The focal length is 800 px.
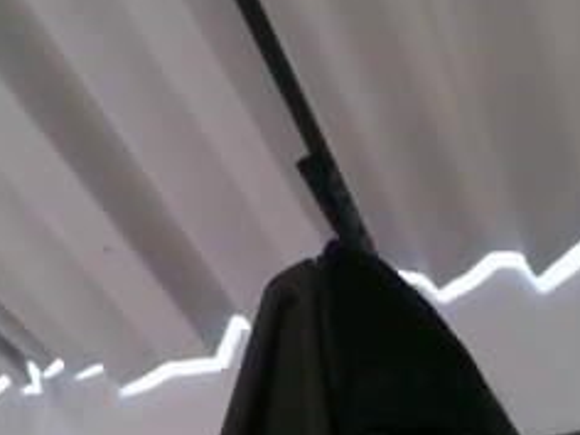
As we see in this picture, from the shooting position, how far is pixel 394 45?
1.371 meters

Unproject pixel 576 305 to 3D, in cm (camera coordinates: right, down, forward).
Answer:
(52.9, 16.7, 148.8)

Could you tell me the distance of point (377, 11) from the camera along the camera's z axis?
4.365 feet

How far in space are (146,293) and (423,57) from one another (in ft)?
2.491

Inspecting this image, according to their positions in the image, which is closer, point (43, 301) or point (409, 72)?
point (409, 72)

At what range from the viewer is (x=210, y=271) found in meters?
1.719

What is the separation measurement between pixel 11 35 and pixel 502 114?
33.62 inches

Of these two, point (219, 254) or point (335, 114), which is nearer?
point (335, 114)

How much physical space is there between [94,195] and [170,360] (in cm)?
46.8

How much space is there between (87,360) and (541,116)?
116.0 centimetres

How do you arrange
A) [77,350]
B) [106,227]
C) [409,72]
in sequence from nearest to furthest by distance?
[409,72]
[106,227]
[77,350]

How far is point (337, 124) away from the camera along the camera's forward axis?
4.810ft

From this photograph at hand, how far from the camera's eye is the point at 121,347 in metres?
1.823

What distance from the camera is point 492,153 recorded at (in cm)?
147.9

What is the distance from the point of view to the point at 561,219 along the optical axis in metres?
1.570

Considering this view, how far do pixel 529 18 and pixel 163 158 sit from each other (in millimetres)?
680

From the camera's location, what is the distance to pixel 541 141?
1471mm

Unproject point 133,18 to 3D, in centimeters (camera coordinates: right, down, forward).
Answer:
(-25.6, -32.2, 134.0)

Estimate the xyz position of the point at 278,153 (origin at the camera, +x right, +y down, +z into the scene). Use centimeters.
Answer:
(-2.1, -11.1, 146.8)

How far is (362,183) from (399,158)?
8.6cm

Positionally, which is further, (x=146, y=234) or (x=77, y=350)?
(x=77, y=350)

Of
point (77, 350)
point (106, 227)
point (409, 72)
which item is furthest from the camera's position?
point (77, 350)

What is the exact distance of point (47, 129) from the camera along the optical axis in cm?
146.9
